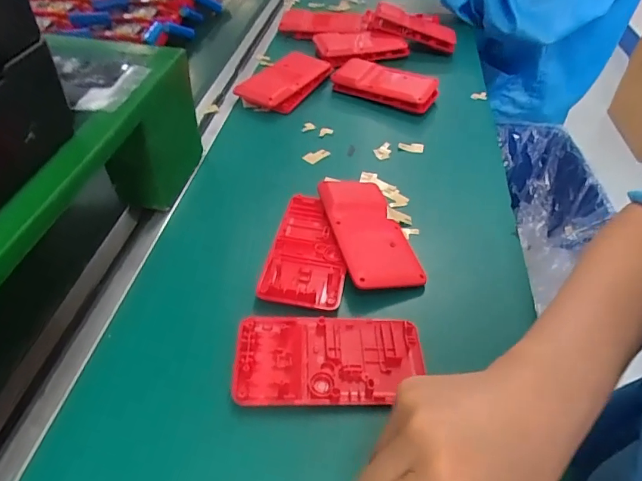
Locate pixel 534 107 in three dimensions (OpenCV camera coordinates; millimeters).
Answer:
(404, -251, 852)

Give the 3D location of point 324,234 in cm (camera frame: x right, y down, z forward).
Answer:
(0.3, -0.5, 38.0)

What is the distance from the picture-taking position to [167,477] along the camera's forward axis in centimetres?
54.4

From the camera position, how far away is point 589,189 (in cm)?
68.5

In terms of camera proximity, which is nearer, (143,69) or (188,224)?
(143,69)

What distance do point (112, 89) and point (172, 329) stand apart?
32.7cm

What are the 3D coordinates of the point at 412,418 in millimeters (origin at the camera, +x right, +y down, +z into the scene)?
(41, 80, 206)

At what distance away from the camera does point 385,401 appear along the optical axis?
0.934 ft

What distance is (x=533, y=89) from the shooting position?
2.685 ft

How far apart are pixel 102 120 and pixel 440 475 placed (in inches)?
11.31

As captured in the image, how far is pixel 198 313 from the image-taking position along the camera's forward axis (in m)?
0.58

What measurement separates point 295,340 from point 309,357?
1.5 cm

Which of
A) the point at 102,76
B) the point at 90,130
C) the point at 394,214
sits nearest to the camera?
the point at 90,130

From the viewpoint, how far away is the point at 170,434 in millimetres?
559

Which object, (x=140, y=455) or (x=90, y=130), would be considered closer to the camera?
(x=90, y=130)

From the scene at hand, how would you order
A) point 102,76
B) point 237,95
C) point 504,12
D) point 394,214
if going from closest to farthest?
point 102,76 < point 394,214 < point 237,95 < point 504,12

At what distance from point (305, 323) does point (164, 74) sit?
0.21m

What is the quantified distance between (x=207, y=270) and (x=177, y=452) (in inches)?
8.55

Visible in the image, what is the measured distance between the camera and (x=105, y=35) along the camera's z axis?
63.0 cm

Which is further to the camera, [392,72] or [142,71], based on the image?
[392,72]

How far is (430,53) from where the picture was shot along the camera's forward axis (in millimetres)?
640

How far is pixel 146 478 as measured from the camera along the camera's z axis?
53.6cm

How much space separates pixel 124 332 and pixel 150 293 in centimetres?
5.4
